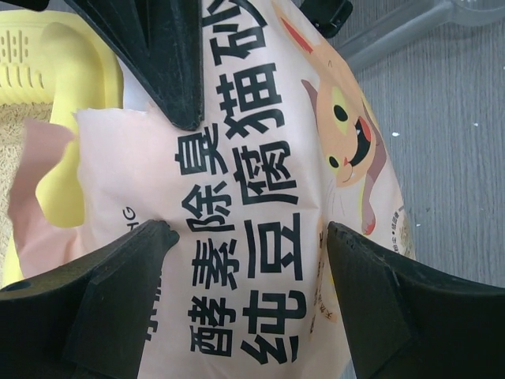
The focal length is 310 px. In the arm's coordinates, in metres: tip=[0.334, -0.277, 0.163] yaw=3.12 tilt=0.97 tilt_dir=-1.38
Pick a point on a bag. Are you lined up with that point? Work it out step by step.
Bag: at (286, 158)
Where the gripper would land if lowered vertically: (246, 229)
Error right in the image ~ 0.024 m
Error up in the image ~ 0.029 m
Image right, in the arm's axes = (cos(yaw), sin(yaw)) = (cos(3.12), sin(3.12)) = (-1.000, 0.022)
Image up, in the arm's axes = (-sin(yaw), cos(yaw)) = (-0.022, -1.000)
Move = error right * image right + error up * image up = 0.024 * (-1.000, 0.022) + 0.029 * (-0.022, -1.000) = (-0.025, -0.028) m
Goal = tip + move = (0.334, -0.277) + (-0.025, -0.028) = (0.309, -0.305) m
Distance to move = sqrt((-0.025)**2 + (-0.028)**2) = 0.038 m
Lined up (within 0.02 m)? 0.038 >= 0.02, so no
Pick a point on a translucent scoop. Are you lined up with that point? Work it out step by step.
Translucent scoop: at (416, 17)
Where the gripper would land if lowered vertically: (246, 229)
Error right in the image ~ 0.108 m
Error up in the image ~ 0.170 m
Image right, in the arm's axes = (cos(yaw), sin(yaw)) = (cos(3.12), sin(3.12)) = (-1.000, 0.022)
Image up, in the arm's axes = (-sin(yaw), cos(yaw)) = (-0.022, -1.000)
Move = error right * image right + error up * image up = 0.108 * (-1.000, 0.022) + 0.170 * (-0.022, -1.000) = (-0.112, -0.168) m
Goal = tip + move = (0.334, -0.277) + (-0.112, -0.168) = (0.222, -0.445) m
Distance to move = sqrt((-0.112)**2 + (-0.168)**2) = 0.202 m
Lined up (within 0.02 m)? 0.202 >= 0.02, so no
